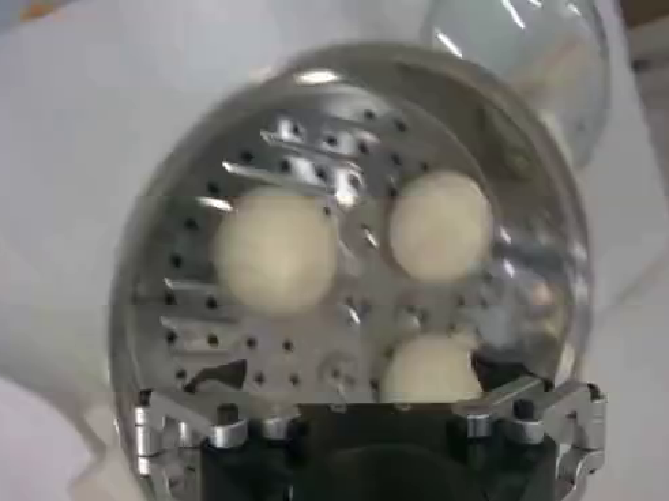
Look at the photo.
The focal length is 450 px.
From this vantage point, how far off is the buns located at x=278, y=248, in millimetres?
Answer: about 240 mm
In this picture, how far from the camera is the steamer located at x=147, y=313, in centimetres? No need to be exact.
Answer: about 26 cm
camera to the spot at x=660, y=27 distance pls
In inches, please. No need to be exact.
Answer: about 49 in
